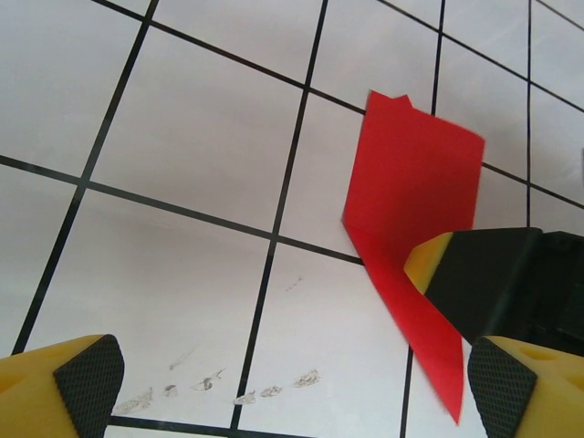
**Distance from camera to the spot at pixel (343, 36): does it exceed 20 cm?
A) Yes
B) No**
A

**Distance from camera to the spot at pixel (76, 58): does it exceed 30 cm?
A) Yes
B) No**
B

**Distance from camera to the spot at pixel (203, 389): does it exceed 10 cm?
A) No
B) Yes**
B

**Distance from camera to the spot at pixel (548, 410): does it exceed 10 cm?
A) Yes
B) No**
B

**Distance from camera to the spot at pixel (109, 193): does it exceed 33 cm?
A) No
B) Yes**
A

**Distance from camera to the spot at pixel (271, 259): does it exceed 9 cm?
A) No
B) Yes**
B

